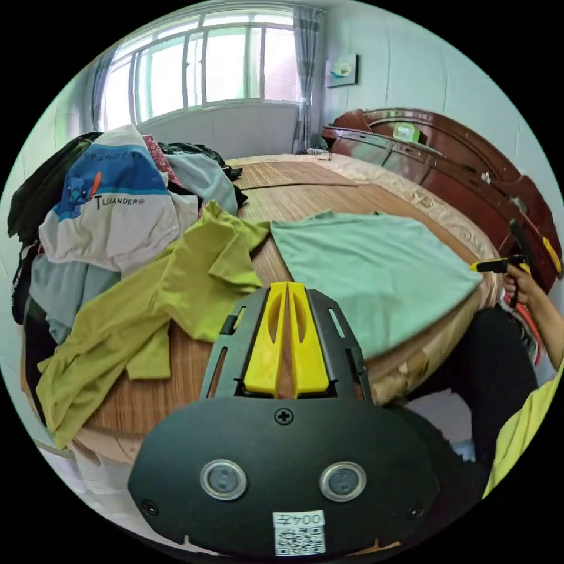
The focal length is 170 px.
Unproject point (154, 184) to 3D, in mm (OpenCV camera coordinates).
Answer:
(-327, -251, 307)

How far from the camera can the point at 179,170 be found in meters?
0.451

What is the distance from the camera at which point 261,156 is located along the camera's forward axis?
57.95 inches

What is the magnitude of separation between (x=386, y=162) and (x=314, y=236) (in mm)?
1308

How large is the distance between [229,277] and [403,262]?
1.574 ft

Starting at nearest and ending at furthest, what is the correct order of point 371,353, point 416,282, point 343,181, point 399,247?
point 371,353, point 416,282, point 399,247, point 343,181

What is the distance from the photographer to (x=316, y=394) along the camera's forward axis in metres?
0.060

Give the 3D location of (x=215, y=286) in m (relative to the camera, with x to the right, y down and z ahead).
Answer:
(-0.142, 0.010, 0.337)

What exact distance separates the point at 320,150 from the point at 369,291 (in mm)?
2129

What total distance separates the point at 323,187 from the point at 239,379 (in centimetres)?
95.9

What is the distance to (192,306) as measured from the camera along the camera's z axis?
0.973ft

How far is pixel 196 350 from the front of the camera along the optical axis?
255mm

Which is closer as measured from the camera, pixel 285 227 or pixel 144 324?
pixel 144 324

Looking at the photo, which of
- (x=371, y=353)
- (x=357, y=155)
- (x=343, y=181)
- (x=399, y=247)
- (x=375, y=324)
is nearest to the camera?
(x=371, y=353)

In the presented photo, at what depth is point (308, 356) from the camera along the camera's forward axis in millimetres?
71

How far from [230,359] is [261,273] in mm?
320

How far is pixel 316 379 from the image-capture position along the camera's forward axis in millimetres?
62

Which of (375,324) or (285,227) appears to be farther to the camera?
(285,227)

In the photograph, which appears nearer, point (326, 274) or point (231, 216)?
point (326, 274)

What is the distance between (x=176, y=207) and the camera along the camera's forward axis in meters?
0.373

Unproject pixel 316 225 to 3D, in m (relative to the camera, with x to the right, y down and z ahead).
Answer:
(0.112, -0.187, 0.522)

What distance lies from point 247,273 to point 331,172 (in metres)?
1.219

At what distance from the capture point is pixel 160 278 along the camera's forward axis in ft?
0.953
